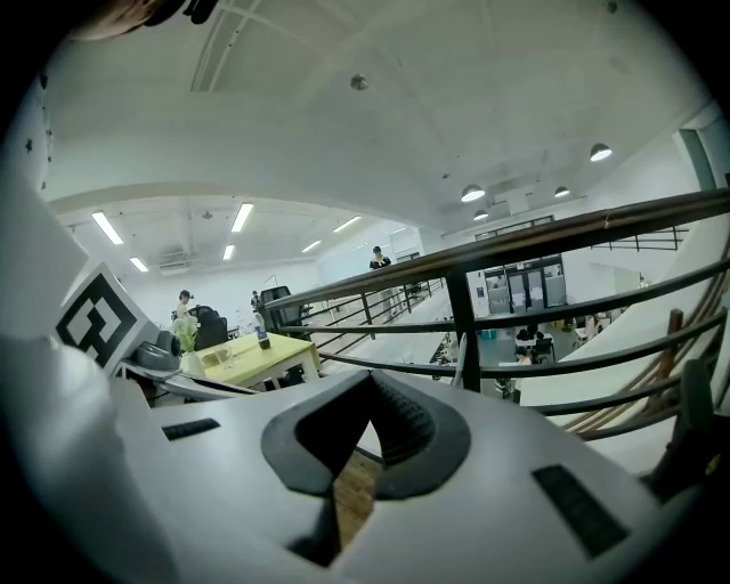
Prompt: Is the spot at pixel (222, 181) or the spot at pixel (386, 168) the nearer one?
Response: The spot at pixel (222, 181)

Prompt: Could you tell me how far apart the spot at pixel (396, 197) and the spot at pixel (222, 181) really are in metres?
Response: 2.96 m

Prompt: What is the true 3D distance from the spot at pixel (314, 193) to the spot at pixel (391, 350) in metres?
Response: 2.43 m

